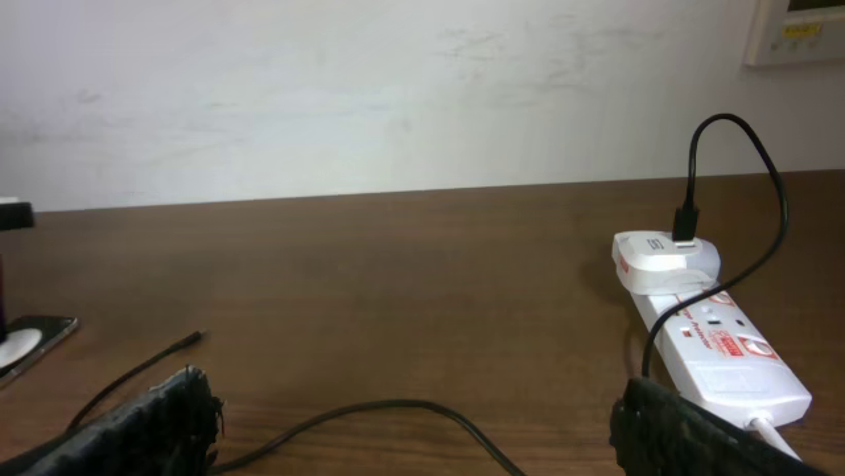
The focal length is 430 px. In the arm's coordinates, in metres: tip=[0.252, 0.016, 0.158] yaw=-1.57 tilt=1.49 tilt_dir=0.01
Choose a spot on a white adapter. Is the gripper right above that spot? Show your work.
White adapter: pixel (664, 266)
Going straight down, the gripper lands: below the image
Error right in the image ≈ 0.176 m
Error up in the image ≈ 0.211 m
Image right, in the arm's axes = (cos(yaw), sin(yaw)) = (cos(-1.57), sin(-1.57)) = (0.001, -1.000)
Image up, in the arm's axes = (-sin(yaw), cos(yaw)) = (1.000, 0.001)
Move = error right · image right + error up · image up = 0.176 · (0.001, -1.000) + 0.211 · (1.000, 0.001) = (0.211, -0.176) m
New position = tip + move = (0.252, 0.016) + (0.211, -0.176) = (0.463, -0.160) m
Distance to move = √(0.211² + (-0.176)²) = 0.275 m
Lined up (within 0.02 m)? 0.275 ≥ 0.02, so no
